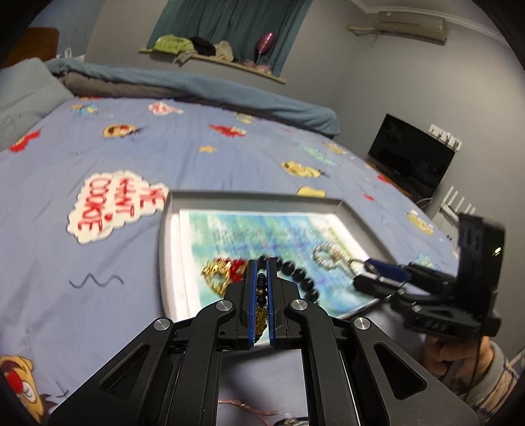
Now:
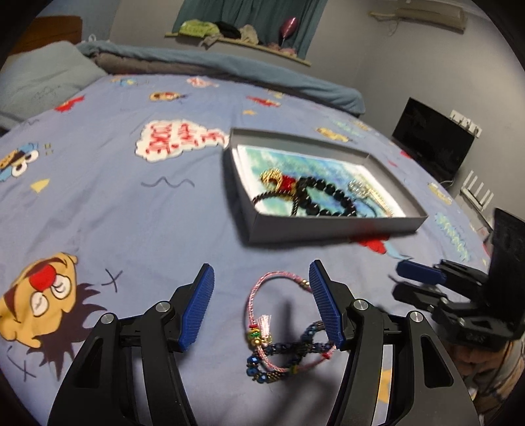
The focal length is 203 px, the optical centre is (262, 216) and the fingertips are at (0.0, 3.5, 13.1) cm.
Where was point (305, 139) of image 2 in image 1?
[262, 195]
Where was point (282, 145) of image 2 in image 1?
[234, 205]
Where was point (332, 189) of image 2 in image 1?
[291, 268]
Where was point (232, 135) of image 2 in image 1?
[171, 199]
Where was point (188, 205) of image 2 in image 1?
[116, 314]
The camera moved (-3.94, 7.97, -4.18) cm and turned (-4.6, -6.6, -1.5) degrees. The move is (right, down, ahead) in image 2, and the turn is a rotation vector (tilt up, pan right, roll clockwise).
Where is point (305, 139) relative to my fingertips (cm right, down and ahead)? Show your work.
In image 1: (262, 195)
Lens distortion: too large to triangulate
Estimated depth ~ 32.5 cm
Right of the camera ~ 7.4 cm
Down from the camera ~ -13.3 cm
Offset = (right, down, depth) - fingertips = (7.4, -13.3, 32.5) - (0.0, 3.5, 13.1) = (7.4, -16.8, 19.4) cm
Between the fingers? no
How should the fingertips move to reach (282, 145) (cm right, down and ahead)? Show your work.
In image 1: (234, 205)
Lens distortion: too large to triangulate
Estimated depth ~ 32.1 cm
Right of the camera ~ 3.3 cm
Down from the camera ~ -11.9 cm
Offset = (right, down, depth) - fingertips = (3.3, -11.9, 32.1) - (0.0, 3.5, 13.1) = (3.3, -15.4, 19.0) cm
Between the fingers? no
